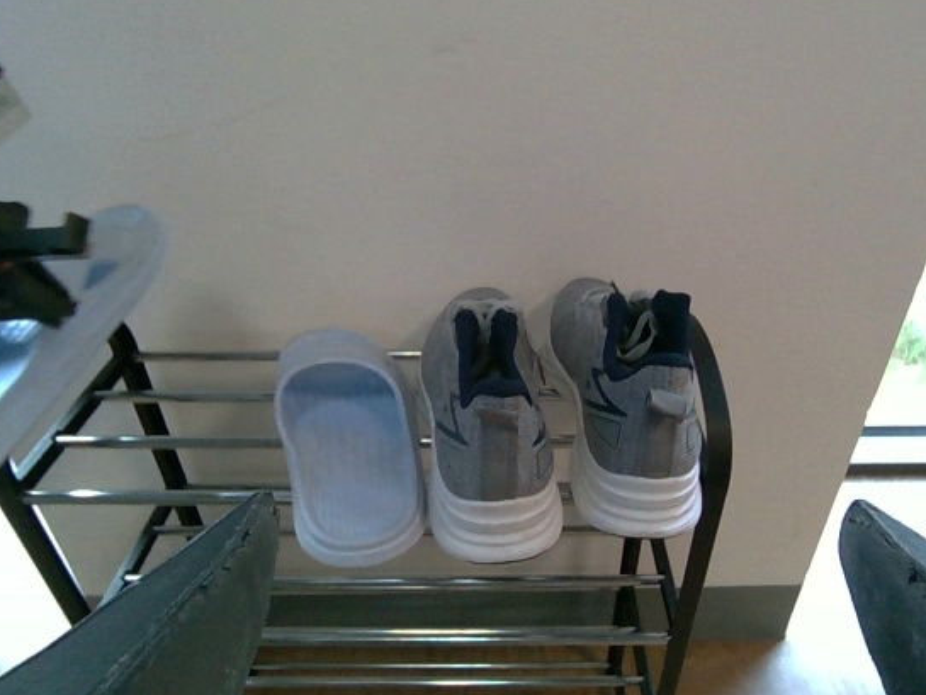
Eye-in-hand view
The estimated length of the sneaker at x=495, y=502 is 0.178 metres.
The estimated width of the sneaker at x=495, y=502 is 0.072 metres.
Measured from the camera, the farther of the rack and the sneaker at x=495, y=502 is the rack.
